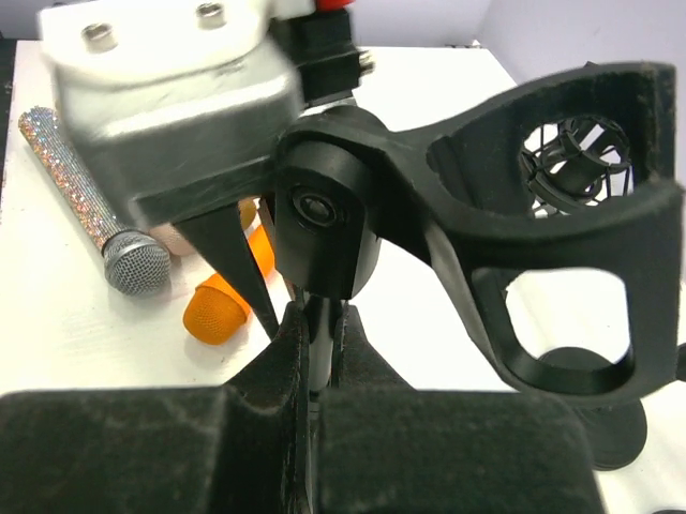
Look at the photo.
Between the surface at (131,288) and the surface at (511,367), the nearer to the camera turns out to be the surface at (511,367).
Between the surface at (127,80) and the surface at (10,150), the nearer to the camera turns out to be the surface at (127,80).
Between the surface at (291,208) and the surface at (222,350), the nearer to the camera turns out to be the surface at (291,208).
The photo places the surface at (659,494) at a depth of 36.0 cm.
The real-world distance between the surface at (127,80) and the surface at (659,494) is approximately 48.3 cm.
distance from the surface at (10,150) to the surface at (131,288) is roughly 22.8 cm
